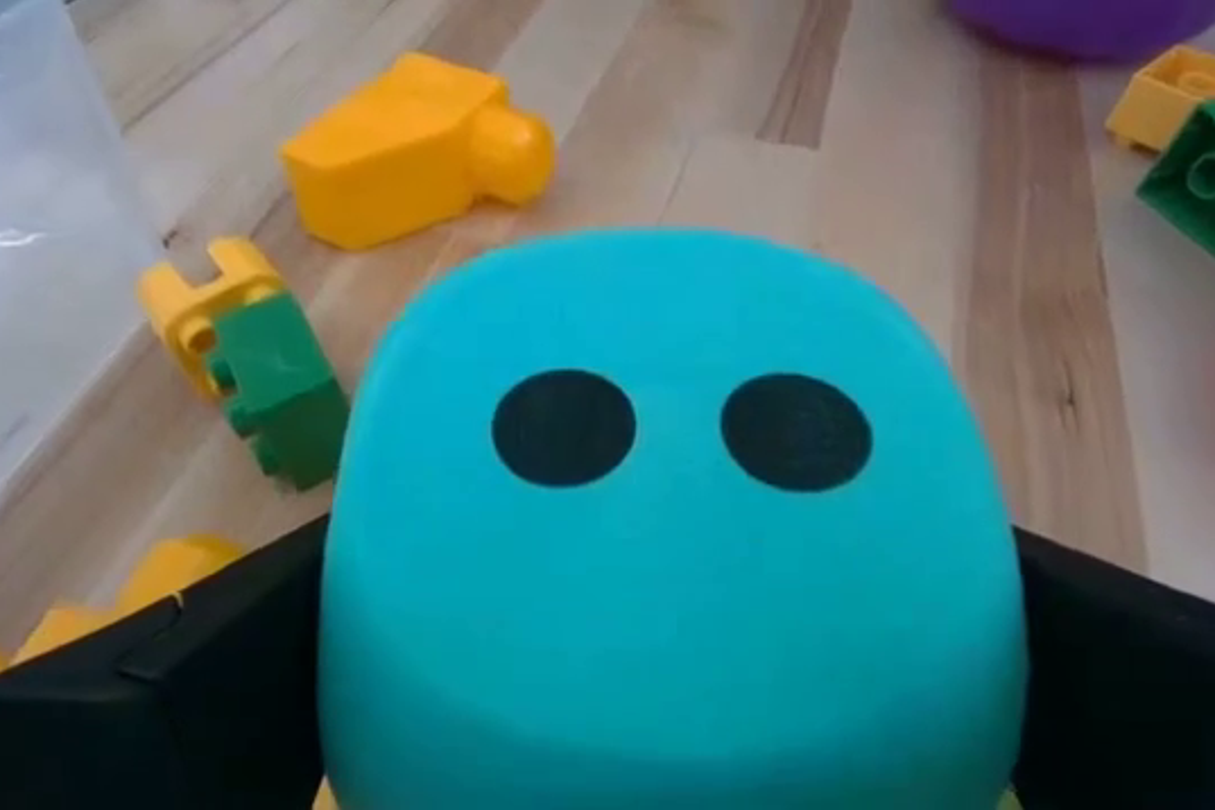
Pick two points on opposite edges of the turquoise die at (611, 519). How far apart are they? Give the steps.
Real size ≈ 6.8 cm
Edges: (331, 519), (1005, 519)
Size in pixels = 1005 - 331 = 674 px
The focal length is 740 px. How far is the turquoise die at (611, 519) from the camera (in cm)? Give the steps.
Distance from the camera = focal length * real size / size in pixels = 740 * 6.8 / 674 = 7.5 cm
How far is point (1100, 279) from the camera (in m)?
0.216
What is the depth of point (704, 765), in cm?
6.0
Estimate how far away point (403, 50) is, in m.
0.303
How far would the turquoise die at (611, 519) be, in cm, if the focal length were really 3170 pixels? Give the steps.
Distance from the camera = focal length * real size / size in pixels = 3170 * 6.8 / 674 = 32.0 cm
